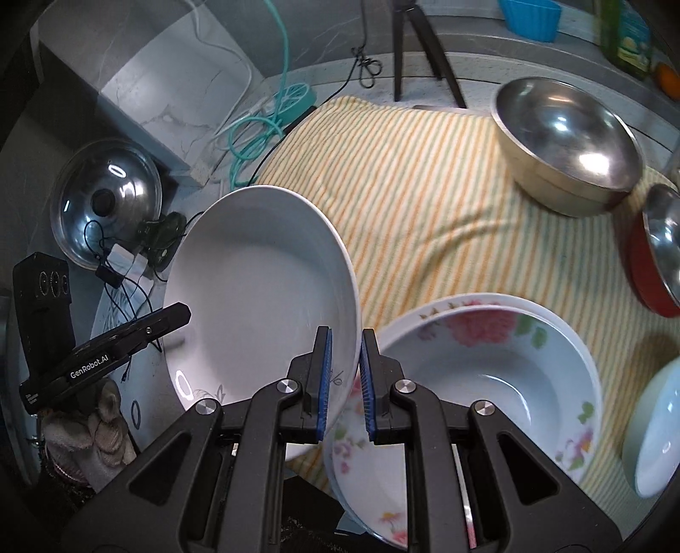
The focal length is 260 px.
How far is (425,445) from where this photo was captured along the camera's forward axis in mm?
52

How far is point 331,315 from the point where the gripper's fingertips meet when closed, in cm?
1.7

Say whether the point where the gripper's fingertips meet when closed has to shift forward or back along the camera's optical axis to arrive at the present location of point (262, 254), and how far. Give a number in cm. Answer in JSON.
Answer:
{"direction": "forward", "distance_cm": 4.3}

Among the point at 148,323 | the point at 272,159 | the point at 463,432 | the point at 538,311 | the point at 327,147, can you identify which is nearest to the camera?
the point at 463,432

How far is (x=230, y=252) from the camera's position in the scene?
185mm

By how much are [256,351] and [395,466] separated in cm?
12.8

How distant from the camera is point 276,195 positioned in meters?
0.151

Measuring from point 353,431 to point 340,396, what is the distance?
2.46 inches

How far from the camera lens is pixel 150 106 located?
1.055 feet

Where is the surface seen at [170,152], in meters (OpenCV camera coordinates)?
(-0.335, -0.234, 0.402)

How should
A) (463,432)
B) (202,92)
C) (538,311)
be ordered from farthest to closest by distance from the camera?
1. (202,92)
2. (538,311)
3. (463,432)

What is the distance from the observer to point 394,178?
248 millimetres

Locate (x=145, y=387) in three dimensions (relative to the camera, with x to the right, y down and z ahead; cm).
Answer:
(-35.7, 21.4, 35.1)

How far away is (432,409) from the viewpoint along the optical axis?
0.066 metres

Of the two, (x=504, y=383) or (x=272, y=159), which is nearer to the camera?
(x=504, y=383)

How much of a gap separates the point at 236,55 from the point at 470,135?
1.758 ft

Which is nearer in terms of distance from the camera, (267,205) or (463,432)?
(463,432)

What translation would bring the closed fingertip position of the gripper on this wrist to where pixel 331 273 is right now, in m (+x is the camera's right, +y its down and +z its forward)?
(-0.006, -0.035, 0.006)

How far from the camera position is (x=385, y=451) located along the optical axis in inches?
5.96

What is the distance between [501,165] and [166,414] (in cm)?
55.6

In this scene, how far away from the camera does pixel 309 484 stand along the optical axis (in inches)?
7.26

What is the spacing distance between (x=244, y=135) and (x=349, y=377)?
1.828 ft

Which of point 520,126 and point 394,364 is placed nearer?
point 394,364

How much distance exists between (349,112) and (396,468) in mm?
412

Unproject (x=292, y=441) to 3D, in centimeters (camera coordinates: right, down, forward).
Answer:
(-1.4, 5.0, 6.5)

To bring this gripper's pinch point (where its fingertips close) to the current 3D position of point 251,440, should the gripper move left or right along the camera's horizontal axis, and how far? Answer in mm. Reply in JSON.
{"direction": "left", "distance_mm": 23}

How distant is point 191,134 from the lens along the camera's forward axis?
16.53 inches
